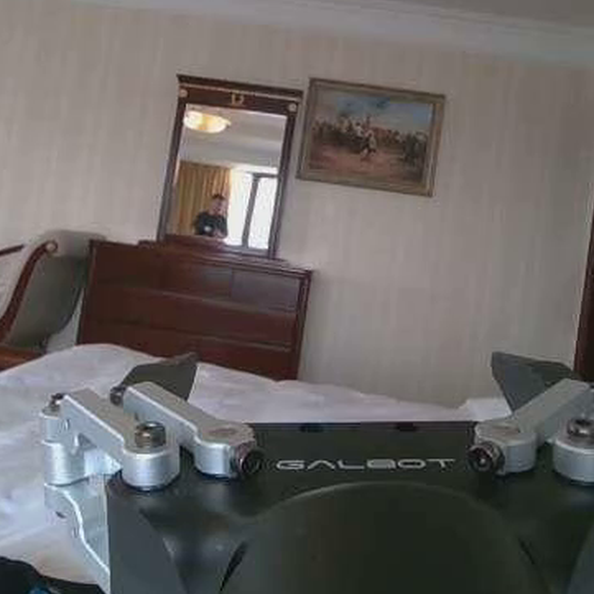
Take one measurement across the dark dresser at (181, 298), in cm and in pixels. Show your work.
True span ≈ 110.5 cm
Edges: (87, 281), (303, 320)
Span in pixels = sqrt((303 - 87)^2 + (320 - 281)^2) = 219 px
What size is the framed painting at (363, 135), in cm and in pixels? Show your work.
True span ≈ 76.2 cm
Edges: (305, 128), (437, 145)
Span in pixels = sqrt((437 - 305)^2 + (145 - 128)^2) = 133 px
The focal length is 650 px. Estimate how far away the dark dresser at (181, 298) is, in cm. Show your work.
Distance = focal length * true span / span in pixels = 650 * 110.5 / 219 = 328.0 cm
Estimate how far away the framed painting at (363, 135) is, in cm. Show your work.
Distance = focal length * true span / span in pixels = 650 * 76.2 / 133 = 372.4 cm
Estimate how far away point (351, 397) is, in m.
1.697
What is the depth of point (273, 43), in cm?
377.5
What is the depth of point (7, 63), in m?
3.797
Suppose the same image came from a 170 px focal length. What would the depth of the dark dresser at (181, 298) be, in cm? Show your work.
Distance = focal length * true span / span in pixels = 170 * 110.5 / 219 = 85.8 cm
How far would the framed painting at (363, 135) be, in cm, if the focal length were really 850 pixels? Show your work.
Distance = focal length * true span / span in pixels = 850 * 76.2 / 133 = 487.0 cm
